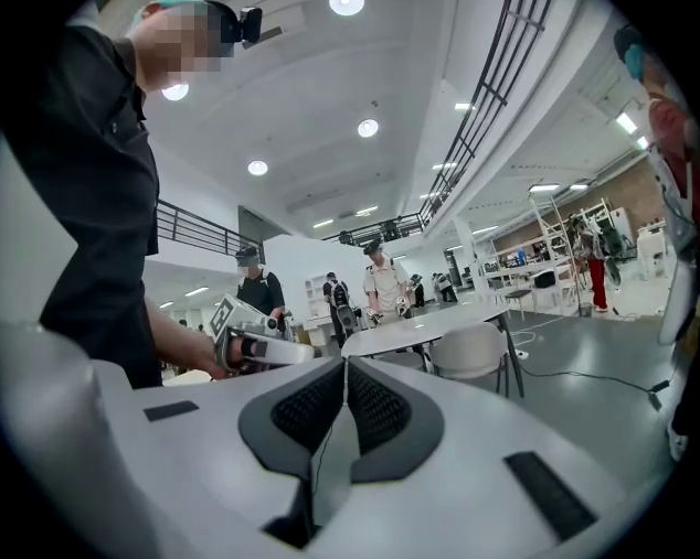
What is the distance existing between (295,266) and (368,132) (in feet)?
14.095

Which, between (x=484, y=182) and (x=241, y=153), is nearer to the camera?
(x=484, y=182)

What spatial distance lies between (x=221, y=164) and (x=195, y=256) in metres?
3.006

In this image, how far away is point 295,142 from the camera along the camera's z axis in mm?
3978

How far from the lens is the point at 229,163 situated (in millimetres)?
3689

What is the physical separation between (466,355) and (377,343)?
0.550m

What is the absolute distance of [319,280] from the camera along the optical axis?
481.2 centimetres

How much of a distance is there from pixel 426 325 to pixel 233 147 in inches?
233.46

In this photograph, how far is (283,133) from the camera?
3572 millimetres

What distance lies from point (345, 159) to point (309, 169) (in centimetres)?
129.8

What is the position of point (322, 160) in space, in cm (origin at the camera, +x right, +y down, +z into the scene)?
(-93.1, -408.7, 493.9)

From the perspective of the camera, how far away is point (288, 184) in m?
5.638

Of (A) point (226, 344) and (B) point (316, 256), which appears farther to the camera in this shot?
(B) point (316, 256)

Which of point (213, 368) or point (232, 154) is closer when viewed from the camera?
point (213, 368)

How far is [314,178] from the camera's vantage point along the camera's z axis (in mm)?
5671

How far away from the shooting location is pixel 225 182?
417.5 cm

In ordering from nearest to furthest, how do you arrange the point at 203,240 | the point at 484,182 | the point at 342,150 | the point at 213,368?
the point at 213,368 < the point at 484,182 < the point at 203,240 < the point at 342,150

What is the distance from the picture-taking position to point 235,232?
4.517 metres

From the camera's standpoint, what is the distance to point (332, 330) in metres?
4.576

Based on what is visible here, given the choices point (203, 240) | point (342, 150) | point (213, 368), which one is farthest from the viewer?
point (342, 150)

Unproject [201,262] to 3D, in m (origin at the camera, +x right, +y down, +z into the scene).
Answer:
(-3.295, -0.360, 2.967)

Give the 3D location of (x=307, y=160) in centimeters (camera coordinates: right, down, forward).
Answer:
(-142.8, -399.5, 477.7)

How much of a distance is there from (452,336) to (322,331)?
12.630 ft
